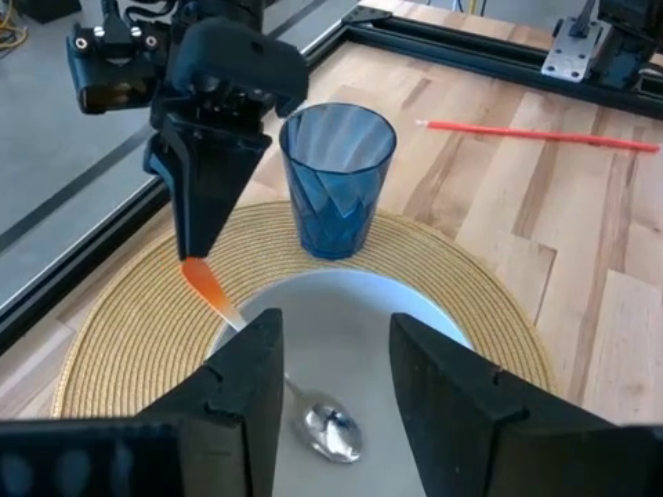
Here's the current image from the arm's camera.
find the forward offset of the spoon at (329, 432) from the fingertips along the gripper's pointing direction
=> Roughly 15.3 centimeters.
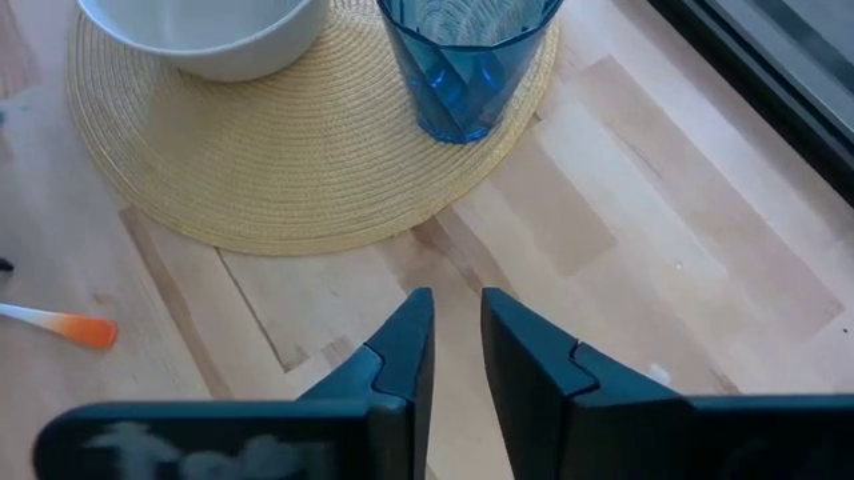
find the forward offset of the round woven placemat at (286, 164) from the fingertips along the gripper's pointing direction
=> Roughly 19.8 centimeters.
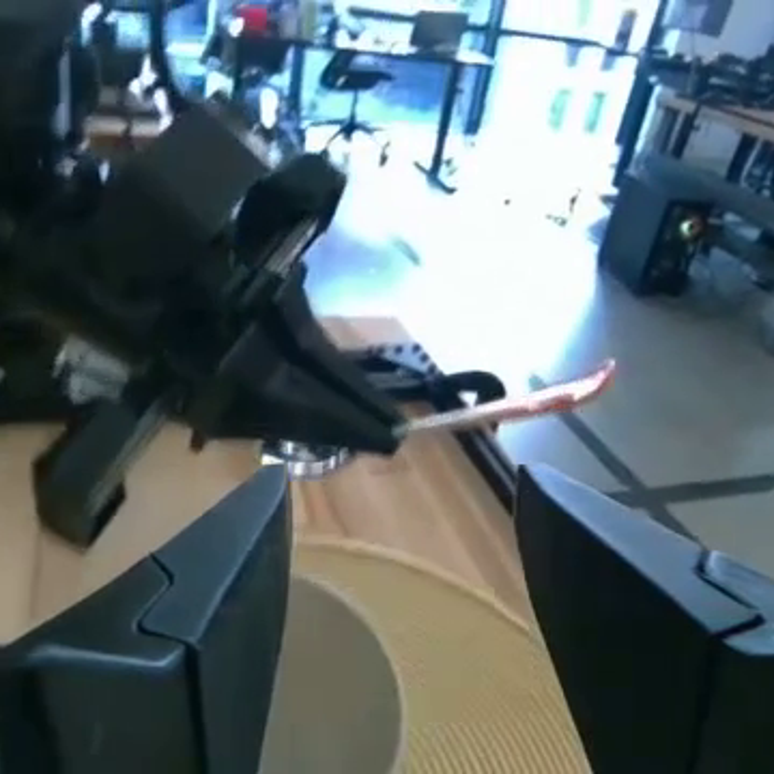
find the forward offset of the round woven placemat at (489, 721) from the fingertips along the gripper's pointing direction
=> Roughly 21.3 centimeters.
